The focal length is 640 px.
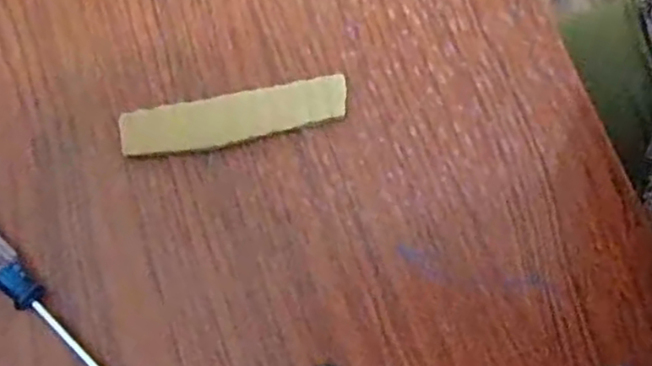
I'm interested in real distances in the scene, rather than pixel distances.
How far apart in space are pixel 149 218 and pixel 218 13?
90 mm

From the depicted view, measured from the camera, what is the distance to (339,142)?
0.247 metres

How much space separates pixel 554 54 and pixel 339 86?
89 mm

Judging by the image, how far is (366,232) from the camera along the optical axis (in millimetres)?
238

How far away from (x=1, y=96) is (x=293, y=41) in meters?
0.117

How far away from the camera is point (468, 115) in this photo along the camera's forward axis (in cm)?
25.1

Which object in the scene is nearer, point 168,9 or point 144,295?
point 144,295

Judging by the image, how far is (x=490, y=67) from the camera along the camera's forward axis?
0.843 ft

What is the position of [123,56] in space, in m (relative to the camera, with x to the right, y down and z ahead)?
(-0.082, -0.051, 0.259)

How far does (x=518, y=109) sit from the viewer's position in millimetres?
252

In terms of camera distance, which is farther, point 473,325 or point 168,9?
point 168,9

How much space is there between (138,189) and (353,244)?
8.4cm

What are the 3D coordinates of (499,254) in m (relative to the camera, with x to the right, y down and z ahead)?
(0.064, 0.027, 0.236)

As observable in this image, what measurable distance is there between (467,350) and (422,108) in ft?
0.307

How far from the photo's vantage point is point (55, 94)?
252mm

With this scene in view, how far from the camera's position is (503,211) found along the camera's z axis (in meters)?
0.241

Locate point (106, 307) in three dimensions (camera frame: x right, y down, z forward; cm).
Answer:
(-7.9, 4.5, 22.9)

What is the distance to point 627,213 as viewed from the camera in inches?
9.44

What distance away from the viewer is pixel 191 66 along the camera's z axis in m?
0.258

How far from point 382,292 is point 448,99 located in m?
0.082
